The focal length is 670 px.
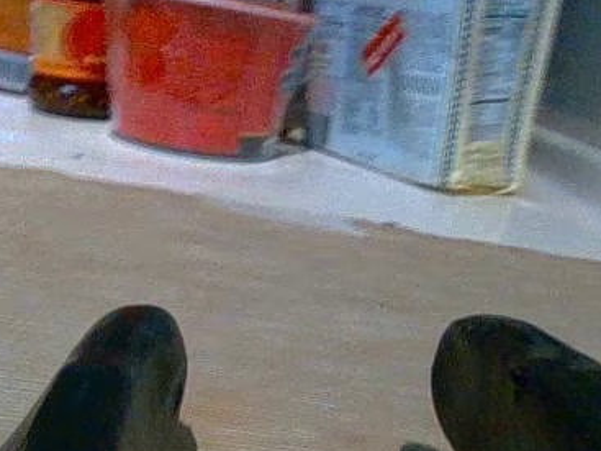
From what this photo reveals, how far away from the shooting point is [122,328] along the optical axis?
90 mm

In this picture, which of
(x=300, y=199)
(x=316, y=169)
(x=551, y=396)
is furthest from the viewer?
(x=316, y=169)

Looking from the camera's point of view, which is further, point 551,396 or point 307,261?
point 307,261

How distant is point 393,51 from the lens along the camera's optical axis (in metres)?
0.403

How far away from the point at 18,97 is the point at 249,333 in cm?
38.8

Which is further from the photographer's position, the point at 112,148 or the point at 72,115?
the point at 72,115

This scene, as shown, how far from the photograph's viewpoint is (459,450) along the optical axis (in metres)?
0.105

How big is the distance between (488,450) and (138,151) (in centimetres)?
31.6

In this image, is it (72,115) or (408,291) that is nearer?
(408,291)

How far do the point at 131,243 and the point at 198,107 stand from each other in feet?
0.534

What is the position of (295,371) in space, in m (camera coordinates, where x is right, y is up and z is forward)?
(-0.001, -0.034, 0.153)

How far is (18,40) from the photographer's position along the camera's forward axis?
470mm

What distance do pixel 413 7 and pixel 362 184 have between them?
10.3cm

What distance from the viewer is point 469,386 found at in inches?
3.86

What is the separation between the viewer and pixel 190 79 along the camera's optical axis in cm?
36.1

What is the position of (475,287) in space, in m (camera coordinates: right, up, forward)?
(0.061, -0.022, 0.236)

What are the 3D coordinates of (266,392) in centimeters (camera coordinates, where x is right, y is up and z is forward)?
(-0.8, -3.7, 14.2)

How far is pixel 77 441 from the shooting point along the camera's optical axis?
2.56 inches

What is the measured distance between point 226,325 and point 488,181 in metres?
0.281

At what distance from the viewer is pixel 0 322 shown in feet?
0.495

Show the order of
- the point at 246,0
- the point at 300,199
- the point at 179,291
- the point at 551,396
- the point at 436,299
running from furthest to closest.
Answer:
the point at 246,0 > the point at 300,199 > the point at 436,299 > the point at 179,291 > the point at 551,396

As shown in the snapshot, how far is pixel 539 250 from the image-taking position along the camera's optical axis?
0.305m

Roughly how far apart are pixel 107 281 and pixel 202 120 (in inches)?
7.84
